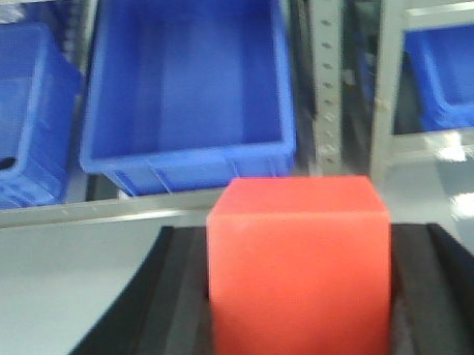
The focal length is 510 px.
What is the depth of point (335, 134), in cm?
96.6
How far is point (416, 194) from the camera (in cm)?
111.4
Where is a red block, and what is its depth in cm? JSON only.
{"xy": [300, 246], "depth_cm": 9.2}
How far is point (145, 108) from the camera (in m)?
1.087
